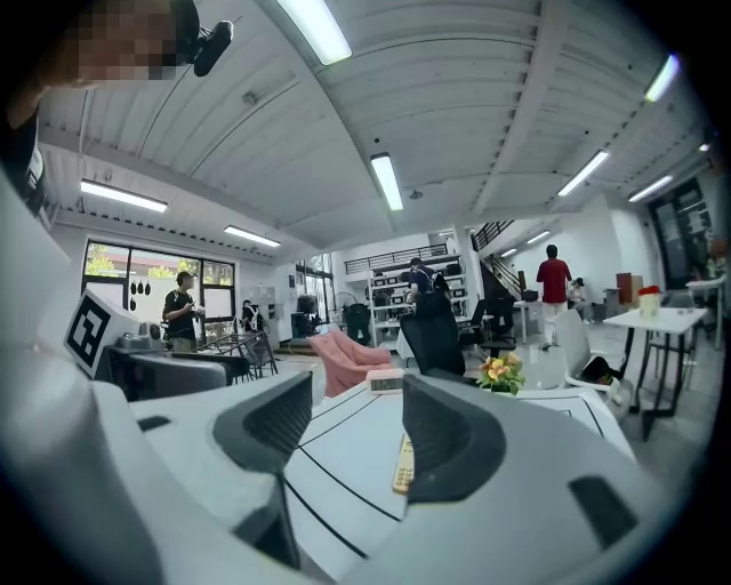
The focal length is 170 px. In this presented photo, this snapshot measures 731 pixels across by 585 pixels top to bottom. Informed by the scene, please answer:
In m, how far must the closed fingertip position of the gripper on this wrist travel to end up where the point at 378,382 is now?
0.528

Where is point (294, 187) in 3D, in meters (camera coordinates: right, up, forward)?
(-0.890, 1.519, 2.193)

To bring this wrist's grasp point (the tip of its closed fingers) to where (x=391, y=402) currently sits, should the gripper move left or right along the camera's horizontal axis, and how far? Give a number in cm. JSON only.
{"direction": "right", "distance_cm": 12.1}

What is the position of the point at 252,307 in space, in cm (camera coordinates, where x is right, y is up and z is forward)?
(-250.9, -36.9, 385.1)

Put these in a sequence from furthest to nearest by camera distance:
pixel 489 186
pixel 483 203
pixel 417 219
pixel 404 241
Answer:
pixel 404 241
pixel 417 219
pixel 483 203
pixel 489 186

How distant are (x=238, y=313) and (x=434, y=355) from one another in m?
4.679

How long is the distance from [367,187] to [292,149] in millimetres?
1231

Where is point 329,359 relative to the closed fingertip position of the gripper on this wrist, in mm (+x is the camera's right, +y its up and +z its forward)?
(-223, -531, 1341)

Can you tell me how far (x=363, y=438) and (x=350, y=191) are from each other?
9.344 ft

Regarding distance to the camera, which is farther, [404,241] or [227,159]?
[404,241]

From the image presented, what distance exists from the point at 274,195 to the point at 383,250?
3306 mm

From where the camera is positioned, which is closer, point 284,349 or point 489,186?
point 489,186

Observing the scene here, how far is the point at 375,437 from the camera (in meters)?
0.347

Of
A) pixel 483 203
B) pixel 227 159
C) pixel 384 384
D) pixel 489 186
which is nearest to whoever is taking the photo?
pixel 384 384

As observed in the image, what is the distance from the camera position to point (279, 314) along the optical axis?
4784 millimetres

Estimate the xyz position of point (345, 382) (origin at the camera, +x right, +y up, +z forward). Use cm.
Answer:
(-8.7, -76.1, 136.9)

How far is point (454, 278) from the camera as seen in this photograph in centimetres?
310.0

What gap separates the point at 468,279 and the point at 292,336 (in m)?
4.879

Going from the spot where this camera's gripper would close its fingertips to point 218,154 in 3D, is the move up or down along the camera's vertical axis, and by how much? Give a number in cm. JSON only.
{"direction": "up", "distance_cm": 158.8}

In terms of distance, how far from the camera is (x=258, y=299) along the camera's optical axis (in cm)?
432.8

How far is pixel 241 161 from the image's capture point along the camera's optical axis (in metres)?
1.499

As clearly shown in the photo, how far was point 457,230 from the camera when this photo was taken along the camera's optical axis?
340.5 centimetres

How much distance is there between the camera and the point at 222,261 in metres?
3.736

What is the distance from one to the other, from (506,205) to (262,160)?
456.3cm

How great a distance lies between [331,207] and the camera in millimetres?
2847

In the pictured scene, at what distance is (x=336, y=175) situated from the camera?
2.058 m

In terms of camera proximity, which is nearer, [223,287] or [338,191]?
[338,191]
